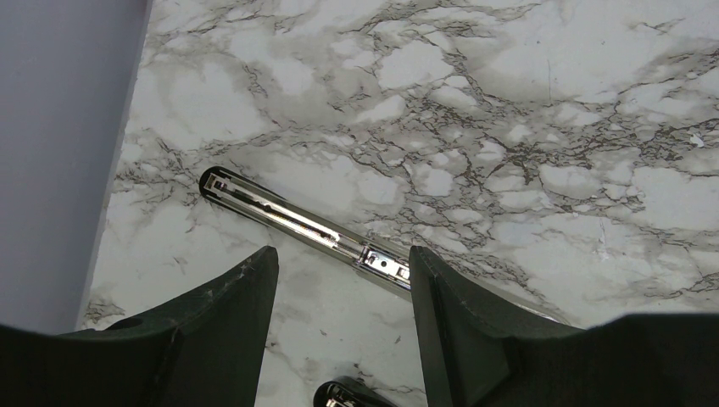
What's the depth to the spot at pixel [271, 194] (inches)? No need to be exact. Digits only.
11
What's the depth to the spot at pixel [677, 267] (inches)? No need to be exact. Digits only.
9
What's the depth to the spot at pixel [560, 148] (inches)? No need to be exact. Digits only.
10
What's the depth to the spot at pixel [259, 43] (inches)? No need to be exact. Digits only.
13
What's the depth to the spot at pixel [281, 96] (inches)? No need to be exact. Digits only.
12
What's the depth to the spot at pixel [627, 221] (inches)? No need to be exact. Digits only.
10
